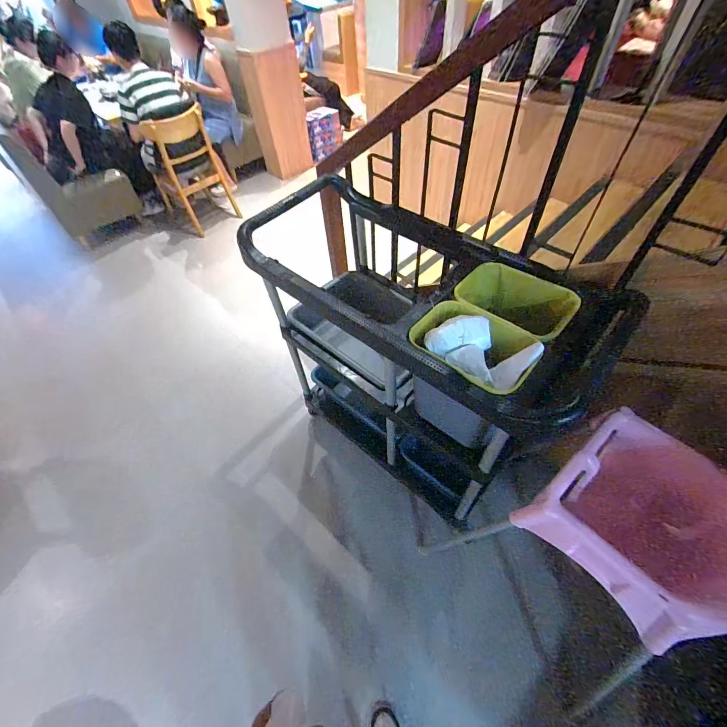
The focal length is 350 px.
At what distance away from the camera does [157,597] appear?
4.865 ft

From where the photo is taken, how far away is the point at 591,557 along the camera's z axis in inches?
27.26

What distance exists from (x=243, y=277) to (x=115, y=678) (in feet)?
7.286

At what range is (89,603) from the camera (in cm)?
146.1

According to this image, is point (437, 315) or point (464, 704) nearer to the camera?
point (437, 315)

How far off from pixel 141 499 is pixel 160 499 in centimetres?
9.3

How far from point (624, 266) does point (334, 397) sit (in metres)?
1.124

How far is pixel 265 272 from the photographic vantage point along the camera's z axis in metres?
1.045

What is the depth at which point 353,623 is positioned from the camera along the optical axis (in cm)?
131.9

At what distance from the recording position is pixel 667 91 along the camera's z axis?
1296mm

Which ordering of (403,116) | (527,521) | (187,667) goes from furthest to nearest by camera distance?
(187,667) > (403,116) > (527,521)

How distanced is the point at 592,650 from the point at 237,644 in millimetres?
1197

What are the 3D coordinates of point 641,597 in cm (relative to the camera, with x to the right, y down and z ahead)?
(50.2, 42.3, 63.5)

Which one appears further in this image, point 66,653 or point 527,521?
point 66,653

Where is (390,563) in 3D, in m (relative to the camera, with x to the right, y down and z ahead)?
(0.103, 0.777, 1.368)

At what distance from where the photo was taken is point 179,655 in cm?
133.0

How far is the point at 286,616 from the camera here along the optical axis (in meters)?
1.371

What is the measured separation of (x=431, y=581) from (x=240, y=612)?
0.765 metres

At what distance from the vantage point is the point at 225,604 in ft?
4.662

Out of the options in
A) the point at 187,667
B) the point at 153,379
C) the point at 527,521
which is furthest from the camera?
the point at 153,379

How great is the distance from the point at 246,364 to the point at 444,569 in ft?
5.282

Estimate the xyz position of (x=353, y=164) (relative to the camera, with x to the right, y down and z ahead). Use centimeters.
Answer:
(-3.9, -74.0, 131.0)

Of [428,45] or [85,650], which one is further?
[428,45]
